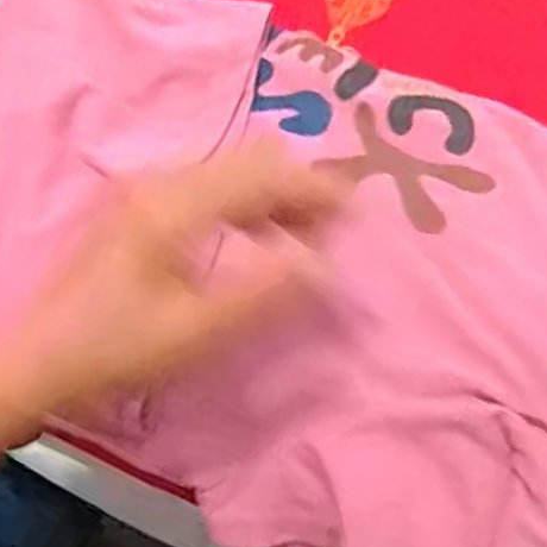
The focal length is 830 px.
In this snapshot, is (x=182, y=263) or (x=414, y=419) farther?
(x=414, y=419)

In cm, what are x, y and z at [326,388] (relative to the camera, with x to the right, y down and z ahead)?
(2.5, 5.4, 38.3)

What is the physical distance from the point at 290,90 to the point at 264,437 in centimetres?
19.1

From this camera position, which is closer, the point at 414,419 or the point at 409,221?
the point at 414,419

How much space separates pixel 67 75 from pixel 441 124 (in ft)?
0.65

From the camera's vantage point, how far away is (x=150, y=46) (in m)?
0.46

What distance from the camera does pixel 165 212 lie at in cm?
30.4

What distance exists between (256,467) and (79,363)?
0.389ft

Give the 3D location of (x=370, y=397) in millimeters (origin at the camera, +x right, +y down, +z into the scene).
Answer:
(45, 58, 380)

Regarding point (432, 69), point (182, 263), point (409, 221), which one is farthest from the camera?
point (432, 69)

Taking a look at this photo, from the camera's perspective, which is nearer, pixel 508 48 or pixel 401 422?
pixel 401 422

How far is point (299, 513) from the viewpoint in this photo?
375 mm

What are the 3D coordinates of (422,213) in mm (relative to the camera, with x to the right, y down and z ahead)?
(74, -29, 422)

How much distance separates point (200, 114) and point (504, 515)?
25.3cm

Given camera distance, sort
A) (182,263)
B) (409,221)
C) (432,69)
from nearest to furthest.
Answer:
(182,263) → (409,221) → (432,69)

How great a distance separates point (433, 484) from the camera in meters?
0.37

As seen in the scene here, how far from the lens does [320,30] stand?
19.37 inches

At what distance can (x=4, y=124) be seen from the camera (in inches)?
17.13

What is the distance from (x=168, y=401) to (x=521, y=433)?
0.16m

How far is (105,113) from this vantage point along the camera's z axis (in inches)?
17.49

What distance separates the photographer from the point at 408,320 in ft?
1.29

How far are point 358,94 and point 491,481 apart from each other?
0.21 metres

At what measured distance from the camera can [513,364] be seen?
379mm
